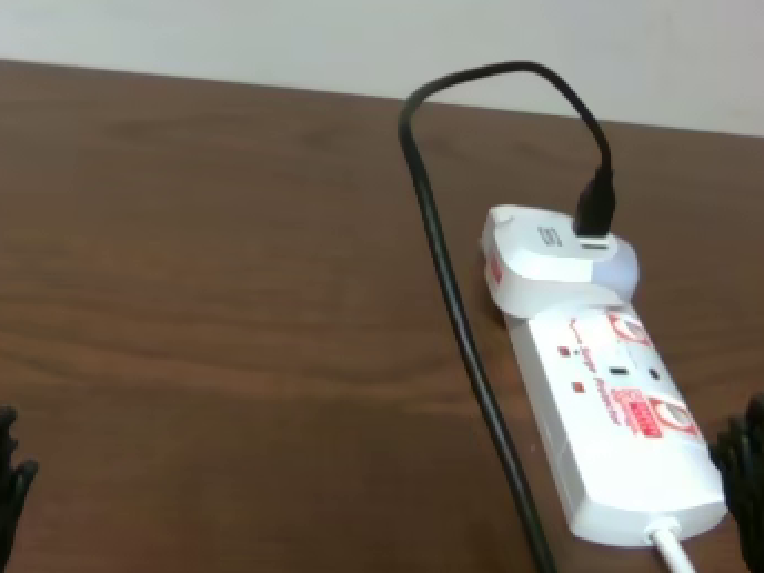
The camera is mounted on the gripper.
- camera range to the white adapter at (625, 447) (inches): 10.8
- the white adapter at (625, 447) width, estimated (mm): 60
